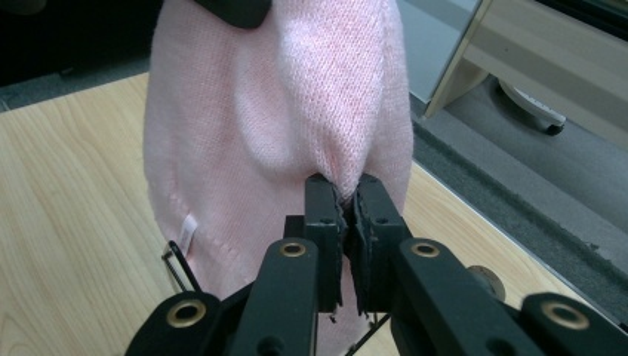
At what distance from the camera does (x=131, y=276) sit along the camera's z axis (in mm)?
316

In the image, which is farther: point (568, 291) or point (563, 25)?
point (563, 25)

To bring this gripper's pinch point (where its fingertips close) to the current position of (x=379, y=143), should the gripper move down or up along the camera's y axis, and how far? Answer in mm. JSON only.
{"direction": "up", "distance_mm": 19}

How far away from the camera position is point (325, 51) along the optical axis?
92 mm

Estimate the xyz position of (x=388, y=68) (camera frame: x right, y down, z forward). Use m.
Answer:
(0.023, -0.033, 0.098)

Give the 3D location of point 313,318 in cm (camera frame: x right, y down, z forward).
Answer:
(0.0, 2.3, 5.2)

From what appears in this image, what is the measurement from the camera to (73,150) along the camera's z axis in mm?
401

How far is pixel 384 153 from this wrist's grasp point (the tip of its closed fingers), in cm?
2.4

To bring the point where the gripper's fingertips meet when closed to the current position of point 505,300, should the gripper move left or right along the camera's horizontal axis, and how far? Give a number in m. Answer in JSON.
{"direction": "right", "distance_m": 0.206}

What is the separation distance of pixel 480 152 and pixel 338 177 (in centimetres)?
149.2

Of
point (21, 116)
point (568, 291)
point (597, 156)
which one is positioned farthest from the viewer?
point (597, 156)

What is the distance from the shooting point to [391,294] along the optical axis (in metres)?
0.08

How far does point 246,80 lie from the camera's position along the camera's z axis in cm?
13.0

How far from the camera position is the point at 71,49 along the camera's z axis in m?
1.25

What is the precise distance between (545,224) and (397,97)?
1.39m

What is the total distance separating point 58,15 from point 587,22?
1.62m

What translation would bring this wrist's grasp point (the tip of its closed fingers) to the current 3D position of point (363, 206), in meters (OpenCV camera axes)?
(0.005, 0.001, -0.025)

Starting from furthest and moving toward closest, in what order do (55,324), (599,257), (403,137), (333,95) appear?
1. (599,257)
2. (55,324)
3. (403,137)
4. (333,95)

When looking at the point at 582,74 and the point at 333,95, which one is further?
the point at 582,74

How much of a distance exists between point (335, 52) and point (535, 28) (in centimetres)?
129.3

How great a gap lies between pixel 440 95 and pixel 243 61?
57.42 inches

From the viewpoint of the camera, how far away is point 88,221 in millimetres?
346

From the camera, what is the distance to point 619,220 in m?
1.26

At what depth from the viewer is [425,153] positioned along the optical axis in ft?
4.43

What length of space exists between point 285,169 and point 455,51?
1.36 metres

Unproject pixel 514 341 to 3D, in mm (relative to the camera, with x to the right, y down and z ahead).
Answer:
(29, 23, 45)

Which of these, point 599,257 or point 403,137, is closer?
point 403,137
